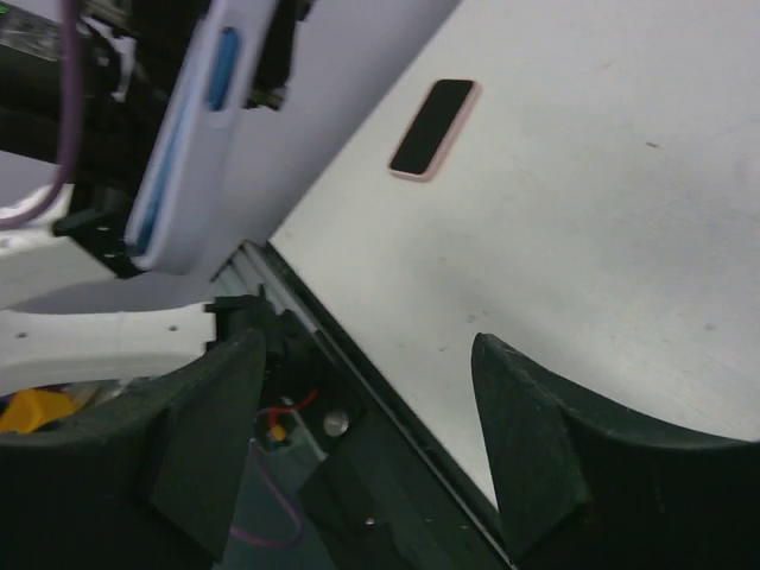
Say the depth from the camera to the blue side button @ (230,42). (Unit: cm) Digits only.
10.8
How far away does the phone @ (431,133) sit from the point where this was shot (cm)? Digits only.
60.3
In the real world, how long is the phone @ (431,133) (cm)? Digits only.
15.1
